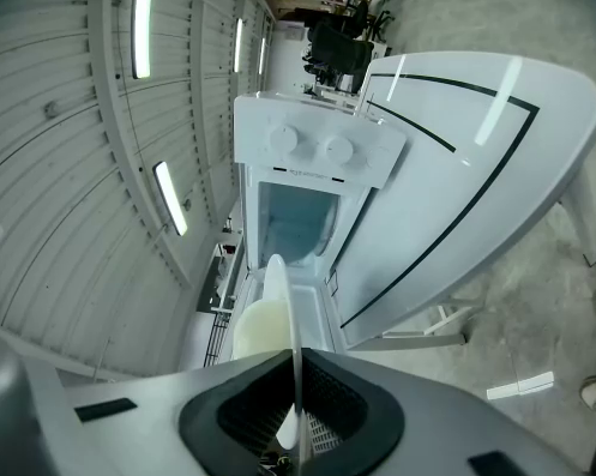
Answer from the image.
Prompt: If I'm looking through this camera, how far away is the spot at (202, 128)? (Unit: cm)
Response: about 291 centimetres

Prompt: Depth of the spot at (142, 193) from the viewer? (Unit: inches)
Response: about 68 inches

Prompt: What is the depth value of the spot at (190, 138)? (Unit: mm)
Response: about 2815 millimetres

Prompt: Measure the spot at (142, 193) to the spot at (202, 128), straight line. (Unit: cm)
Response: about 190 centimetres

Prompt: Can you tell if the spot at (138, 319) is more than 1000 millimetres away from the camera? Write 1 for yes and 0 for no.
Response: 1

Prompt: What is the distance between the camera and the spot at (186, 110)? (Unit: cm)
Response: about 247 centimetres

